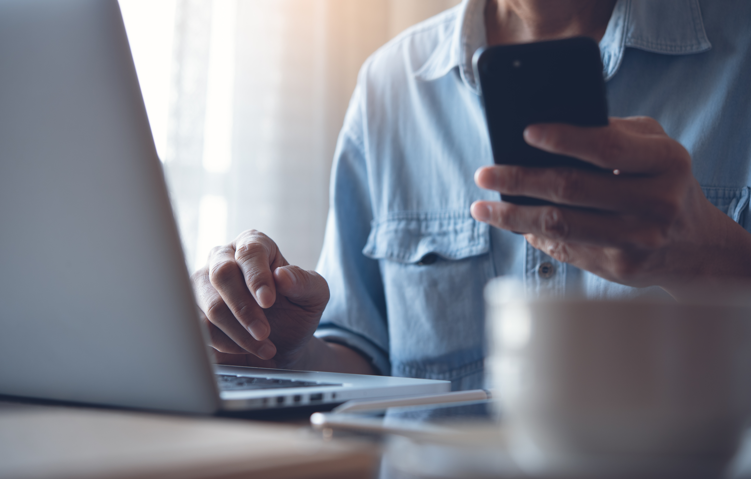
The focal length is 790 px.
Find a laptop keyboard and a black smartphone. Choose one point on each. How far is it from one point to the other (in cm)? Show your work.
Laptop keyboard: at (260, 383), depth ≈ 47.4 cm
Black smartphone: at (540, 97), depth ≈ 47.8 cm
Difference across the image ≈ 24.0 cm
Depth difference = 47.8 - 47.4 = 0.4 cm
Distance = √(difference across the image² + depth difference²) = √(24.0² + 0.4²) = 24.0 cm
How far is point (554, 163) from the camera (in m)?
0.508
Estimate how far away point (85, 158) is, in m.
0.389
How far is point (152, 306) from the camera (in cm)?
37.2
